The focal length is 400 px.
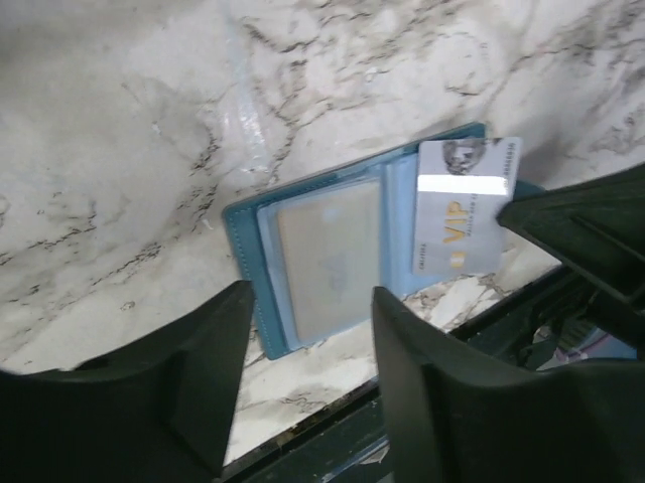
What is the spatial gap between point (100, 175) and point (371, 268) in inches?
5.60

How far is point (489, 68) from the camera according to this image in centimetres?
21.7

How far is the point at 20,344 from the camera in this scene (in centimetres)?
16.1

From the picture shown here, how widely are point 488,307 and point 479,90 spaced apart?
0.191 meters

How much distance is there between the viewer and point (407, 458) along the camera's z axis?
0.267 ft

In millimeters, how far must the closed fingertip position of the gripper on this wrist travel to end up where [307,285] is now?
61

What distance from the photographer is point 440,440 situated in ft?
0.192

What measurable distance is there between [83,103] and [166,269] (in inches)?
2.94

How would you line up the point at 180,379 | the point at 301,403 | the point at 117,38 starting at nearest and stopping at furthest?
the point at 180,379, the point at 117,38, the point at 301,403

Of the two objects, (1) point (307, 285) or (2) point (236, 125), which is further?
(1) point (307, 285)

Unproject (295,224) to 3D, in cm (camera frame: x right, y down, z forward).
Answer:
(-1.4, -1.0, 18.9)

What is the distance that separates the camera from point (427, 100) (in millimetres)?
206

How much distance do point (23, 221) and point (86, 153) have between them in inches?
1.33

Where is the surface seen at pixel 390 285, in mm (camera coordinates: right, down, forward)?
(40, 24, 244)

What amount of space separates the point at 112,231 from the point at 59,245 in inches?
0.74

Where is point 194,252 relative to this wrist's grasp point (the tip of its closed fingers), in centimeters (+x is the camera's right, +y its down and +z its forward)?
(-5.4, -1.6, 3.1)

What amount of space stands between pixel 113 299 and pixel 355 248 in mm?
119

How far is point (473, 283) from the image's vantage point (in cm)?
30.8

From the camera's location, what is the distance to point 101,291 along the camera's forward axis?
16.7cm

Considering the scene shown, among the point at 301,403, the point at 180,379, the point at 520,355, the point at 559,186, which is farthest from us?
the point at 520,355

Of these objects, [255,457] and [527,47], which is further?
[255,457]

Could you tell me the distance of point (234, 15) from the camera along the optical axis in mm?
145

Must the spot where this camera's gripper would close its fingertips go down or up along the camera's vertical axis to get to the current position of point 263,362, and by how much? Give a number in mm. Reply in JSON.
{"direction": "down", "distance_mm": 51}

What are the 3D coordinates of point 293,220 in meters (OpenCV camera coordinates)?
(-0.015, -0.012, 0.188)

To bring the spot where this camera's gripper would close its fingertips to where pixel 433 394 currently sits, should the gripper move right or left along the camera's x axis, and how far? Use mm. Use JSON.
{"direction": "right", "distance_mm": 23}

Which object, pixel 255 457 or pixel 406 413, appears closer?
pixel 406 413

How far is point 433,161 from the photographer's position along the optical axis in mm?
215
